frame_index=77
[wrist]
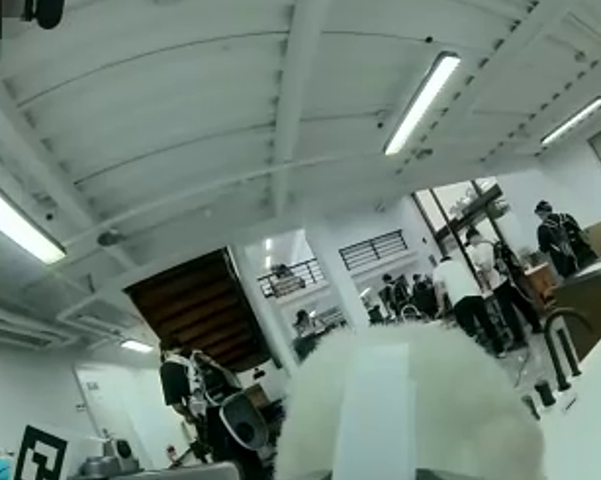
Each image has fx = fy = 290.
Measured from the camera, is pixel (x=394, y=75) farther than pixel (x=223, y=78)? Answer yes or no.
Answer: yes
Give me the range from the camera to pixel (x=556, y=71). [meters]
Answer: 2.69 m
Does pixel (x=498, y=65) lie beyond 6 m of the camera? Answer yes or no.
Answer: no
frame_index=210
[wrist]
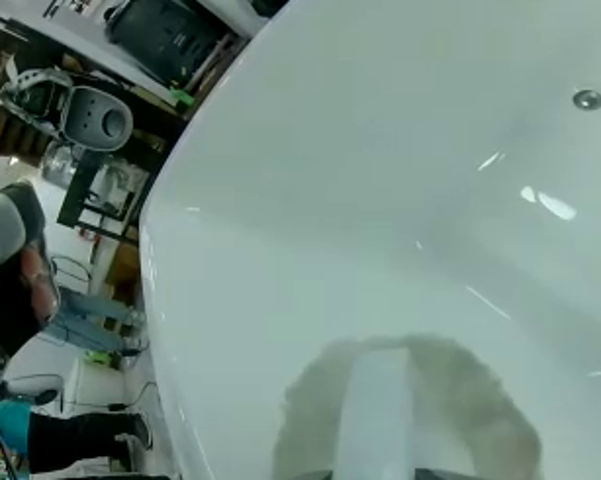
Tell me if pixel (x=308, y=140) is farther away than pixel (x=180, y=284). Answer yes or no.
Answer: yes
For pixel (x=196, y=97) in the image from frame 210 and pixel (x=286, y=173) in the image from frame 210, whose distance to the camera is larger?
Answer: pixel (x=196, y=97) in the image from frame 210
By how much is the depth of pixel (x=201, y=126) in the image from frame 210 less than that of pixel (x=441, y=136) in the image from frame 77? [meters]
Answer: 2.87 m
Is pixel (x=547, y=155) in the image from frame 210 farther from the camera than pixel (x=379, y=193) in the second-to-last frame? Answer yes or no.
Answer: no
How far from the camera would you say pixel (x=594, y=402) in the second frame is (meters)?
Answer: 0.24 m
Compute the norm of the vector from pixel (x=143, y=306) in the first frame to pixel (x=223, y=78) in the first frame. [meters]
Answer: 2.83 m
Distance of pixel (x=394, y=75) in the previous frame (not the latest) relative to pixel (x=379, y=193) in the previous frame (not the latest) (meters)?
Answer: 1.79 m
